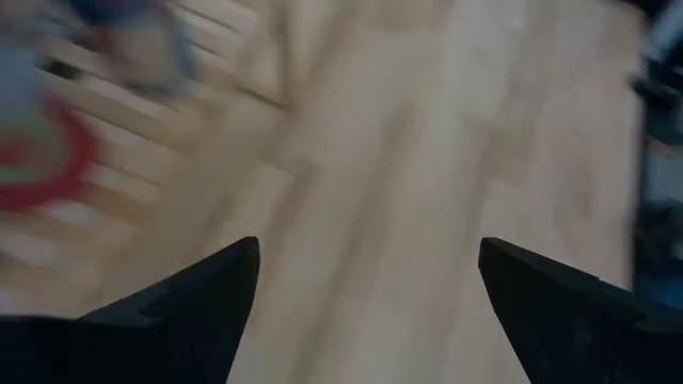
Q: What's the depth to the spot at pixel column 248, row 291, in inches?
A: Close to 3.8 inches.
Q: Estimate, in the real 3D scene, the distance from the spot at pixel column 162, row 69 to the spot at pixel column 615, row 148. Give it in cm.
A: I get 57.5 centimeters.
